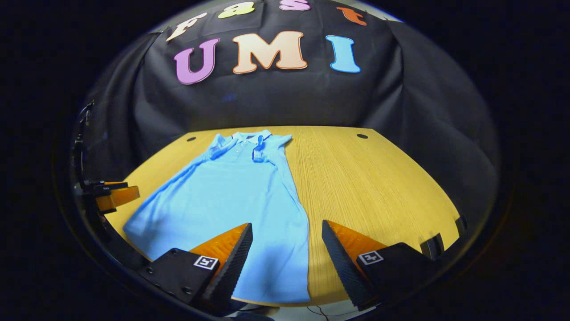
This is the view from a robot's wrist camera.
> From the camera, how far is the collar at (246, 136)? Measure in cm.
55.7 cm
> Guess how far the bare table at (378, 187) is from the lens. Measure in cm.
28.3 cm
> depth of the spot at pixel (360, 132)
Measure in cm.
60.8 cm
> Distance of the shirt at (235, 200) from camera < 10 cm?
no
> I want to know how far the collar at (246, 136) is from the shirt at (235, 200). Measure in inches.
14.2 in
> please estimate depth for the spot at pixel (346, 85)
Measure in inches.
22.2 in
